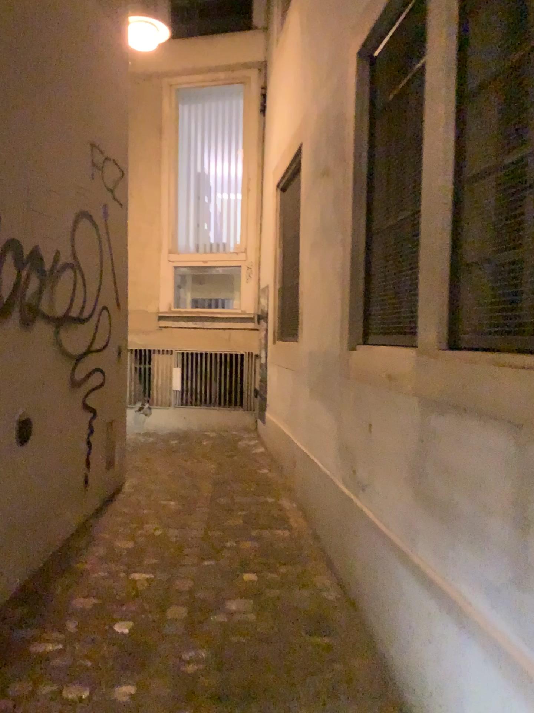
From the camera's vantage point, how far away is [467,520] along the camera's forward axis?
1.48 m

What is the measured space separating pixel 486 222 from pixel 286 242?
3.36 m

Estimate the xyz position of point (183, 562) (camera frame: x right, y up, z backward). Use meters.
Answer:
(-0.39, -1.01, -2.80)

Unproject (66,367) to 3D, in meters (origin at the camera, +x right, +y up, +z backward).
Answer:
(-1.00, -0.09, -2.94)

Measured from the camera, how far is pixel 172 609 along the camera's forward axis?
2.38 metres

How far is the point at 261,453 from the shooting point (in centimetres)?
472

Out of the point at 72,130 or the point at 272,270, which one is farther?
the point at 272,270

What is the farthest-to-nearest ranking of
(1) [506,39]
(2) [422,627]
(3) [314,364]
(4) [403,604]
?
(3) [314,364] → (4) [403,604] → (2) [422,627] → (1) [506,39]

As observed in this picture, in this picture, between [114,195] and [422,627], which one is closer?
[422,627]

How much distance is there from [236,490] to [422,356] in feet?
7.61

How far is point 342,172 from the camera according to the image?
9.41 feet

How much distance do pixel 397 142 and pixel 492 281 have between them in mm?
945

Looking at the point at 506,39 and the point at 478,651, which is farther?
the point at 506,39

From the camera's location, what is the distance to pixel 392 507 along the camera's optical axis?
2027mm

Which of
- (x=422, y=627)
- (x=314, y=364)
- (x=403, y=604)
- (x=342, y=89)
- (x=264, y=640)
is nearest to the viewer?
(x=422, y=627)

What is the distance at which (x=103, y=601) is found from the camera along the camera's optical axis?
2410 mm

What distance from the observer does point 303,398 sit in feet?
11.8

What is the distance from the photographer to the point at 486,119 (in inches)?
63.1

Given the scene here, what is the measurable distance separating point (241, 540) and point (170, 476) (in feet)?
3.90

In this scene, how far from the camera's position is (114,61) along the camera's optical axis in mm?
3709

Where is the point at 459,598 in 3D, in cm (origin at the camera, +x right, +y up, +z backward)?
(49, -63, -150)

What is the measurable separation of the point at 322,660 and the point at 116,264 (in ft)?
8.40

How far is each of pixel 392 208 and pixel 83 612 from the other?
6.54ft
